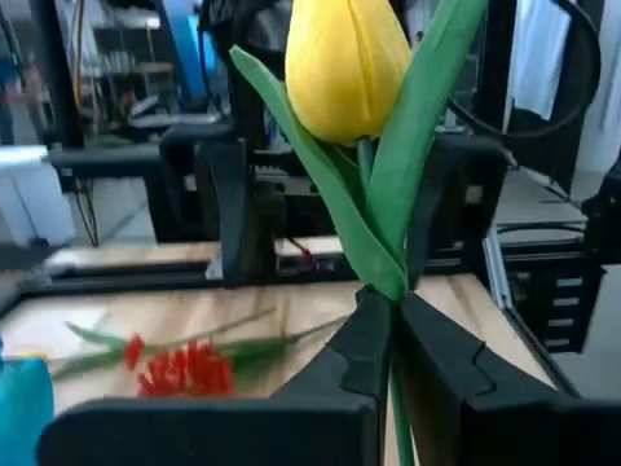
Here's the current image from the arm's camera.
- What is the depth value of point [212, 312] (cm)? Leave out the unit.
= 62.5
- Estimate the camera's range to point [13, 430]. I need it in cm. Leave out the unit.
= 38.4
- How far away does point [157, 126] sit from the point where this was shot (cm)? Leave out the unit.
= 112.2
- depth of point [444, 223]
I need it in cm. Leave out the unit.
= 22.1
- Please estimate how far point [104, 145] lies from point [212, 312]. I need it in cm. Leave out the unit.
= 61.8
- Please tell me whether point [104, 145] or point [563, 190] is farther from the camera.
= point [563, 190]
- How far is point [152, 321] from where the picture was taken (cm)? Leave out the unit.
= 61.4
